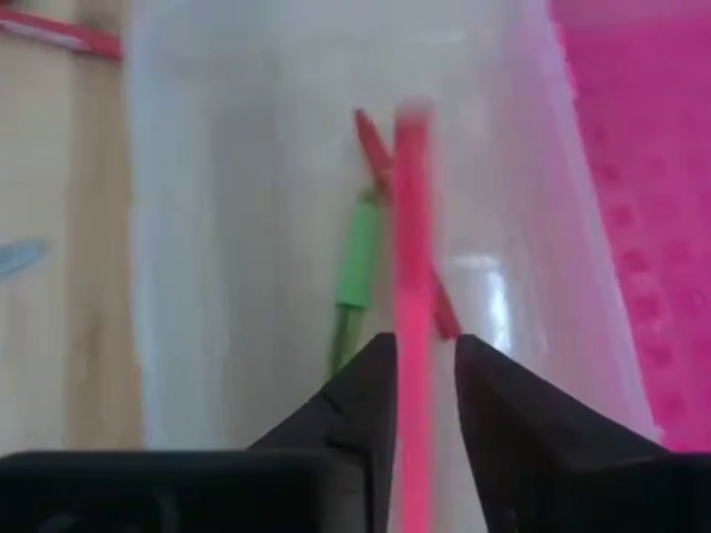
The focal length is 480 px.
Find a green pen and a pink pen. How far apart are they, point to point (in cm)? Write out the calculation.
Green pen: pixel (357, 267), depth ~ 16.1 cm
Pink pen: pixel (411, 165), depth ~ 17.0 cm
Offset in the image plane ~ 4.1 cm
Depth offset = 17.0 - 16.1 = 0.9 cm
Total distance = sqrt(offset in the image plane**2 + depth offset**2) = sqrt(4.1**2 + 0.9**2) = 4.2 cm
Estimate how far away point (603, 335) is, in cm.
13.7
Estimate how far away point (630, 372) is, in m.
0.128
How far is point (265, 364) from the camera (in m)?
0.162
